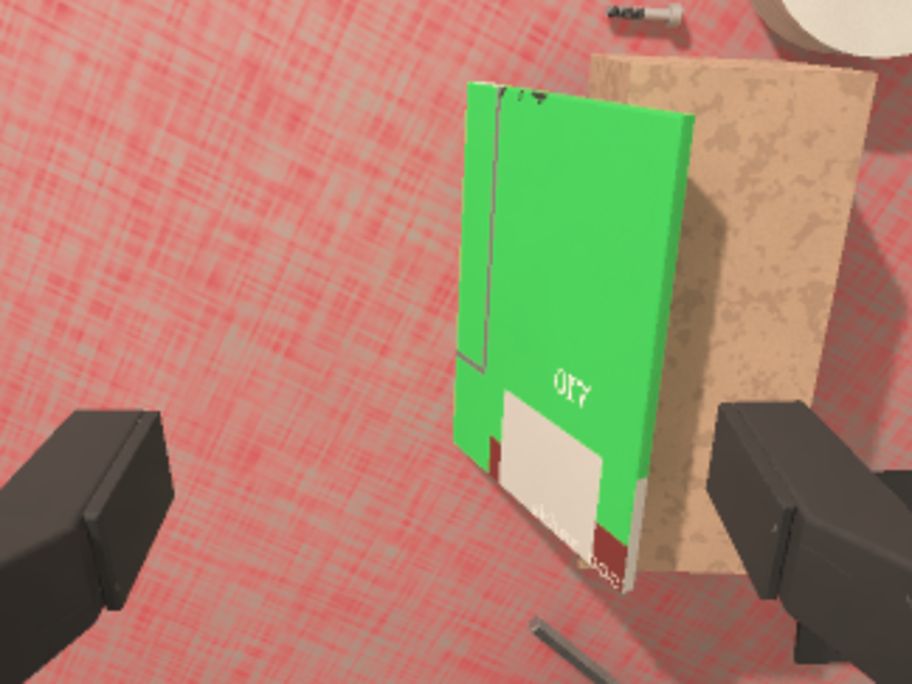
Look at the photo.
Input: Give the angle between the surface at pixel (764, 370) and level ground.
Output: 0°
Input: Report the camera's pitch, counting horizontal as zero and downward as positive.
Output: 67°
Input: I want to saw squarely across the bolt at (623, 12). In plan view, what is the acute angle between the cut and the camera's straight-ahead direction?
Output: 4°
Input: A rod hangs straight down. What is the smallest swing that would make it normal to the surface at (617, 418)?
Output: 60°
